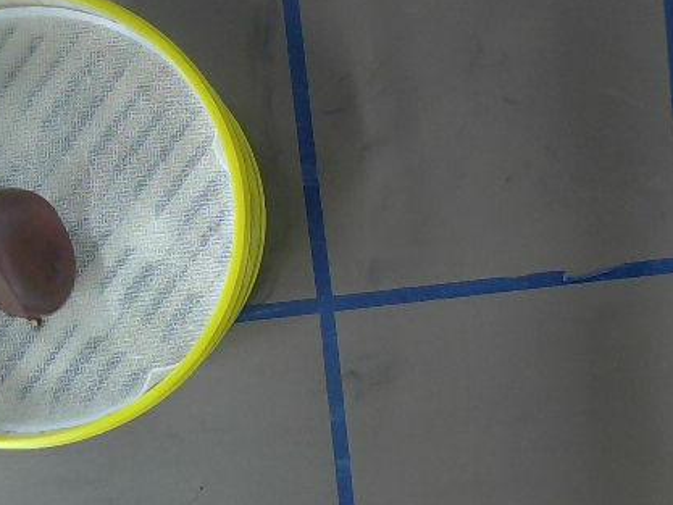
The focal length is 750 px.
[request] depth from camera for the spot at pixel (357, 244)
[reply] The depth is 0.472 metres.
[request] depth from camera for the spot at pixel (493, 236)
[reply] The depth is 0.473 metres.
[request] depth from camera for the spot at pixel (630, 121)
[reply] The depth is 0.473 metres.
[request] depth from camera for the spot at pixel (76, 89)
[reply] The depth is 0.380 metres.
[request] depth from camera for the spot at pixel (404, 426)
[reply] The depth is 0.475 metres.
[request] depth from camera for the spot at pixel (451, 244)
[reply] The depth is 0.473 metres.
